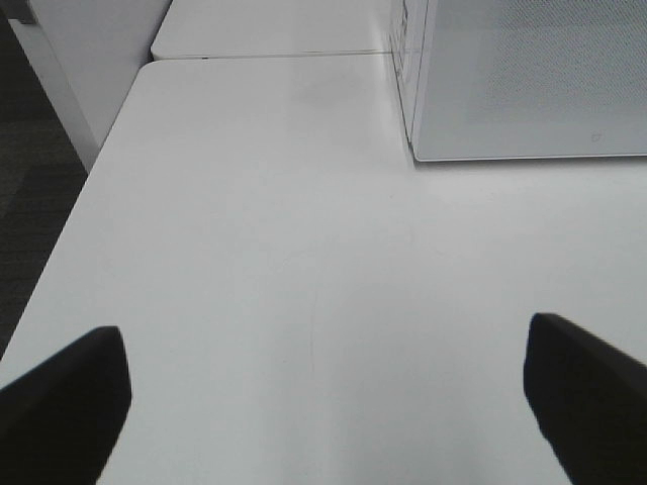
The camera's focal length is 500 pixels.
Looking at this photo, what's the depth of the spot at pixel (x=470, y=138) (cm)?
49.0

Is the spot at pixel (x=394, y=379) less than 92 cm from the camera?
yes

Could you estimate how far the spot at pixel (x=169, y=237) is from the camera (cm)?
47.5

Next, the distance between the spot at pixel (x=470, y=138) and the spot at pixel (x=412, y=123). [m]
0.058

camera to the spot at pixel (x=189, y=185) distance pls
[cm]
52.4

